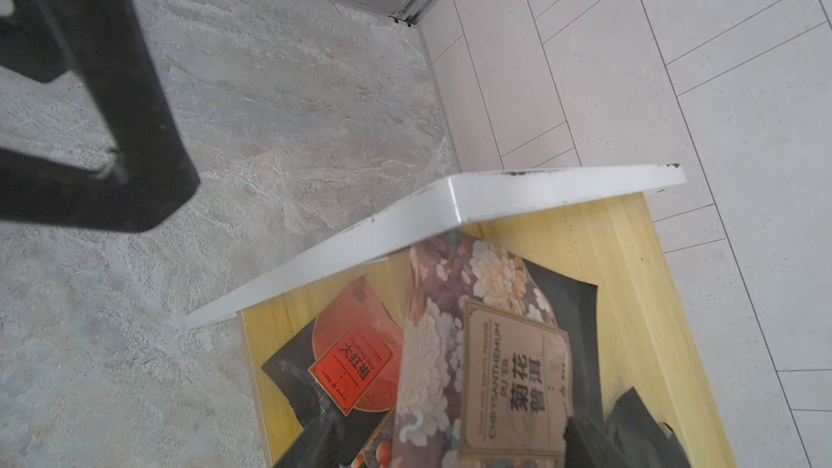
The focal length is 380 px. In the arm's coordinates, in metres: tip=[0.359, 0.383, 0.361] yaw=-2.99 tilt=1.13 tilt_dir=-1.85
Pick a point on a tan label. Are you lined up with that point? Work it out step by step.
Tan label: pixel (512, 385)
Where the gripper would land, going straight down: (452, 433)
Offset right in the picture: about 0.016 m
Offset up in the picture: about 0.012 m
Picture right, in the arm's axes = (cos(yaw), sin(yaw)) = (cos(-2.99), sin(-2.99)) = (-0.989, -0.151)
Picture up, in the arm's axes = (-sin(yaw), cos(yaw)) = (0.151, -0.989)
Move = offset right * picture right + offset up * picture up = 0.016 * (-0.989, -0.151) + 0.012 * (0.151, -0.989) = (-0.014, -0.014) m
Target = tip + move = (0.359, 0.383) + (-0.014, -0.014) = (0.345, 0.369) m
Distance to move = sqrt((-0.014)^2 + (-0.014)^2) = 0.01980 m
Lined up (within 0.02 m)? 0.01980 < 0.02, so yes
